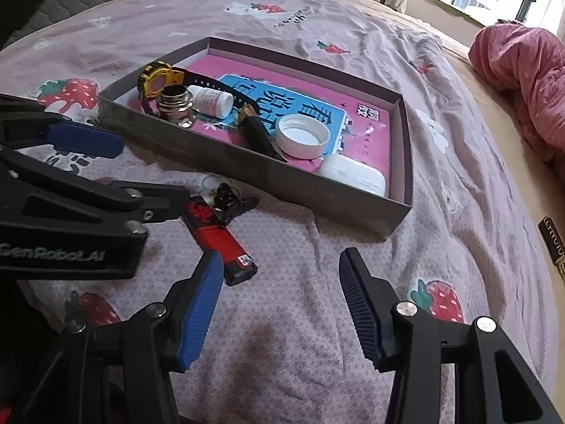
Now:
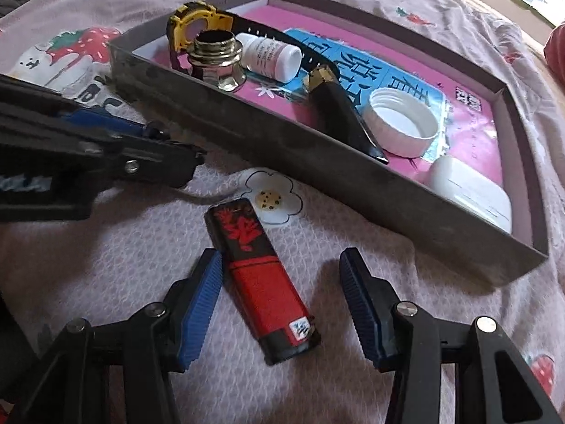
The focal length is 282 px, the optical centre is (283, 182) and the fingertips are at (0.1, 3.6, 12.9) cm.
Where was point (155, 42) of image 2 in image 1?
[129, 93]
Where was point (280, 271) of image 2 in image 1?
[226, 229]
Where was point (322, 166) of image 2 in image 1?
[249, 170]
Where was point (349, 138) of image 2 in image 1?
[265, 152]
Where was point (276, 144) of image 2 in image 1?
[219, 158]
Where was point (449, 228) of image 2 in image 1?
[335, 197]
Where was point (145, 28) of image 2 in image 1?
[121, 82]
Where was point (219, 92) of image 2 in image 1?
[179, 128]
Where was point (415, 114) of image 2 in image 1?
[315, 130]
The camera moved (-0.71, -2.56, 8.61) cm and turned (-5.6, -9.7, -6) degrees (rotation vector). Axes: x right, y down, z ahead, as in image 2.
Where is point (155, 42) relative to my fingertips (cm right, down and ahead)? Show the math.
In image 1: (129, 93)
Lens distortion: too large to triangulate
Depth ≈ 19.6 cm
Right of the camera ≈ -10.6 cm
Down from the camera ≈ -11.6 cm
From the fingertips = (right, down, depth) - fingertips = (-10.6, -11.6, 19.6) - (0.1, 3.6, 12.9) = (-10.7, -15.2, 6.7) cm
If I closed now, would that point be between the fingertips? no
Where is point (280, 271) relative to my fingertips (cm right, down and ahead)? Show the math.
In image 1: (226, 229)
Lens distortion: small
With the camera's turn undone = (226, 229) rotated by (5.6, 9.7, 6) degrees = (272, 197)
Disparity in y = 197 - 271 = -74 px
Pixels from centre = 197 - 182 = 15 px
Depth = (focal length * move down - pixels from centre * move ahead) / disparity = (282 * (-2.56) - 15 * 8.61) / (-74) = (-721.92 - 129.15) / (-74) = -851.07 / (-74) = 11.5 cm
Right of the camera = (x - centre x) * depth / focal length = (280 - 283) * 11.5 / 282 = -0.1 cm
Down from the camera = (y - centre y) * depth / focal length = (271 - 182) * 11.5 / 282 = 3.6 cm
From the fingertips = (right, down, depth) - fingertips = (-0.1, 3.6, 11.5) - (0.1, 3.6, 12.9) = (-0.2, 0.0, -1.4) cm
If I closed now, would that point be between the fingertips? yes
